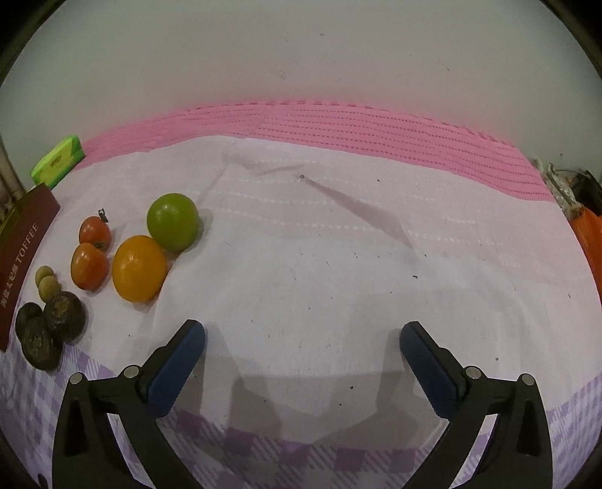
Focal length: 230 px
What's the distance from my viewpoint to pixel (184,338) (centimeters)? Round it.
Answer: Somewhere near 9 centimeters.
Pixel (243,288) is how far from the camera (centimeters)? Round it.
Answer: Looks like 12 centimeters.
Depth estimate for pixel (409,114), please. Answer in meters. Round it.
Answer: That's 0.29 meters.
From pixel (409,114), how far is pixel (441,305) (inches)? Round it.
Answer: Roughly 13 inches.
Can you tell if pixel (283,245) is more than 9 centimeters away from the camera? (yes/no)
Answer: yes
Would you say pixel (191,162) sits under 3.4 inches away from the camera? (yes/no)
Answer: no
